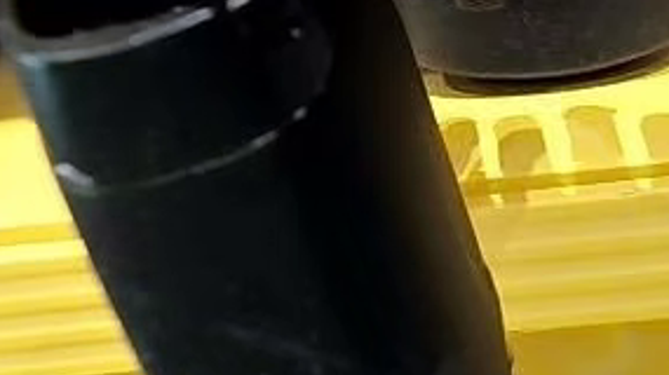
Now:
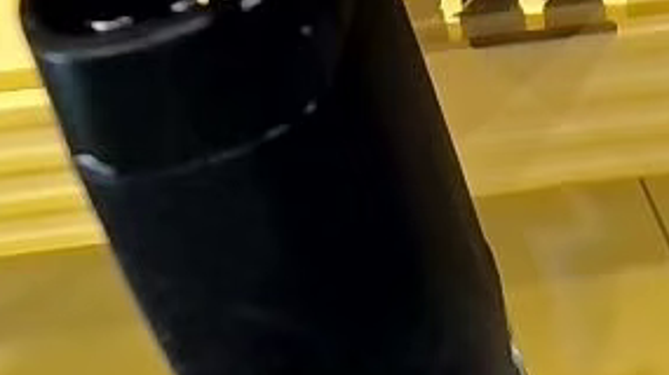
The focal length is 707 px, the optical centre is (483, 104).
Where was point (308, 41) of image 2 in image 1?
on the gripper
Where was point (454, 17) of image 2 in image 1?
hidden
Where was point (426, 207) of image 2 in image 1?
on the gripper
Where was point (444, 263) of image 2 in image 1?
on the gripper
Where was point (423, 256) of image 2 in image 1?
on the gripper
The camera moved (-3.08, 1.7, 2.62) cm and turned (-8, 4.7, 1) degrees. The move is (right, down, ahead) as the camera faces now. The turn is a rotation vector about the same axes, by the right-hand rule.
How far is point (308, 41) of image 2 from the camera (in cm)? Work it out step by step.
Same point in image 1: it moves with the camera, so can't triangulate
Estimated depth ≈ 6.2 cm
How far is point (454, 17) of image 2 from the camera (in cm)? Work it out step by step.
Same point in image 1: hidden, so can't triangulate
Estimated depth ≈ 17.3 cm
